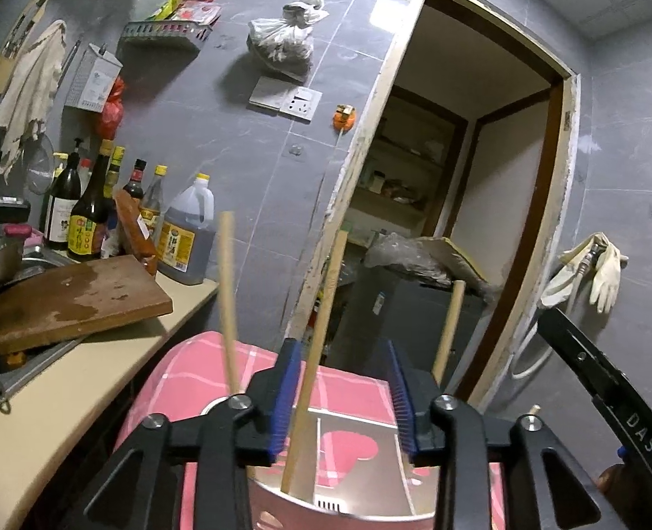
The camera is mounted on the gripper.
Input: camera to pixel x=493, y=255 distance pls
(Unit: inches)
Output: approximately 51.9 in
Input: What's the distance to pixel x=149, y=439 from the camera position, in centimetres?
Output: approximately 5.9 cm
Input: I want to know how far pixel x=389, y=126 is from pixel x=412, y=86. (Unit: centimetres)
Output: approximately 37.4 cm
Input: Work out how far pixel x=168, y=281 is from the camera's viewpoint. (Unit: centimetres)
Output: approximately 61.1 cm
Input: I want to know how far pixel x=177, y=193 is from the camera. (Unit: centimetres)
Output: approximately 68.5 cm
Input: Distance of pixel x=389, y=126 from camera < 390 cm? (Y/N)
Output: Y
